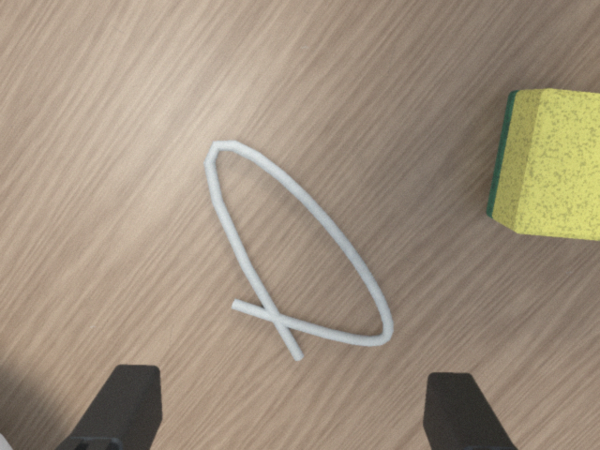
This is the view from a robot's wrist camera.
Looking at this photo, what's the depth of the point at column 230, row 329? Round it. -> Approximately 23 cm
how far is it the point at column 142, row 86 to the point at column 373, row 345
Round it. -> Approximately 16 cm
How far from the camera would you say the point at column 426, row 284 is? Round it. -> Approximately 23 cm
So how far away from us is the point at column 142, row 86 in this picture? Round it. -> Approximately 20 cm
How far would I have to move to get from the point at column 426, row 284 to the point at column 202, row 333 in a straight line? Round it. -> Approximately 11 cm
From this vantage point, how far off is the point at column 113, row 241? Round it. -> Approximately 22 cm
